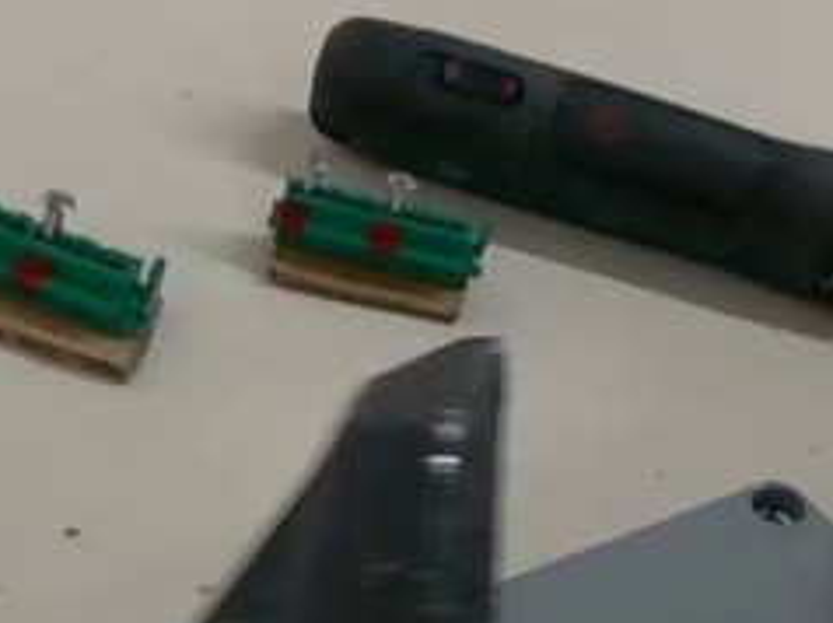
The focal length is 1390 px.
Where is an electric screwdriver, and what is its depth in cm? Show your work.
Location: (831, 229)
Edges: (687, 258), (728, 124)
Size in pixels = sqrt((728 - 687)**2 + (258 - 124)**2) = 140 px
True size ~ 3.5 cm
Distance = focal length * true size / size in pixels = 1390 * 3.5 / 140 = 34.8 cm
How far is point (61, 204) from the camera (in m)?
0.25
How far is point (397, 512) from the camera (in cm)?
7.3
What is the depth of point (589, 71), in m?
0.44
